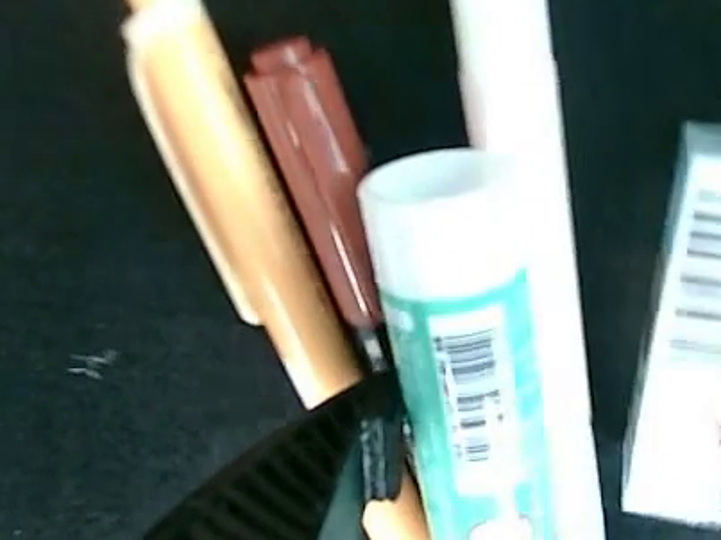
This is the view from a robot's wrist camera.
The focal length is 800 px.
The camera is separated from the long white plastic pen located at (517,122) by 0.109 meters.
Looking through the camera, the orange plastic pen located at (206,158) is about 0.120 meters away.
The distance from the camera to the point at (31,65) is 0.124 meters.
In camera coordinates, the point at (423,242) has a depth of 0.103 meters.
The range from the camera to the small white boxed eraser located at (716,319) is 0.112 meters.
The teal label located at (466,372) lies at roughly 0.110 meters from the camera.
